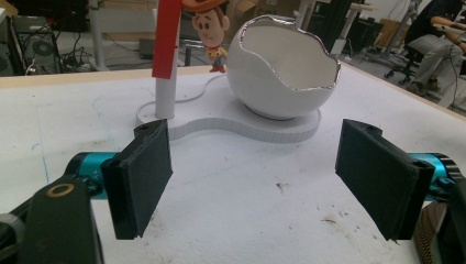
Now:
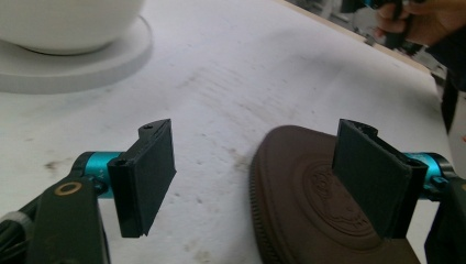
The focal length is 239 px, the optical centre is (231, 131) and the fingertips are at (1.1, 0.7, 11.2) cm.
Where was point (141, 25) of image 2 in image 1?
[315, 112]
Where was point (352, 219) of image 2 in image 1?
out of view
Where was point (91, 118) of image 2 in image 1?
[292, 162]
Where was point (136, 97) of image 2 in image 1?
[315, 154]
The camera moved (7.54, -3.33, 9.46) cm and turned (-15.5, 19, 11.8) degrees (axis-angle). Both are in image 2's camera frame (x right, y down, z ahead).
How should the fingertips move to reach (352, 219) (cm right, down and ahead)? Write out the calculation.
Same point in image 1: out of view, so can't triangulate
Estimated depth ≈ 14.6 cm
Right of the camera = (x - centre x) · depth / focal length = (352 - 231) · 14.6 / 239 = 7.4 cm
Down from the camera = (y - centre y) · depth / focal length = (219 - 131) · 14.6 / 239 = 5.4 cm
From the fingertips = (right, down, depth) - fingertips = (7.4, 5.4, 14.6) - (1.1, 0.7, 11.2) = (6.3, 4.7, 3.4) cm
Between the fingers? no
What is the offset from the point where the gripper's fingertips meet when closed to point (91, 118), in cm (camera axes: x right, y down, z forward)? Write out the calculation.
Same point in image 1: (292, 162)
Lens distortion: small
Corrected for the turn = (292, 162) rotated by (15.5, -19, -11.8) degrees = (210, 92)
Disparity in x = 210 - 91 = 119 px
Pixels from centre = 210 - 231 = -21 px
Depth = (focal length · move right - pixels from centre · move ahead) / disparity = (239 · 7.54 - (-21) · 9.46) / 119 = (1802.06 - (-198.66)) / 119 = 2000.72 / 119 = 16.8 cm
Right of the camera ≈ -10.0 cm
Down from the camera ≈ -0.9 cm
From the fingertips = (right, down, depth) - fingertips = (-10.0, -0.9, 16.8) - (1.1, 0.7, 11.2) = (-11.1, -1.6, 5.6) cm
Between the fingers? no
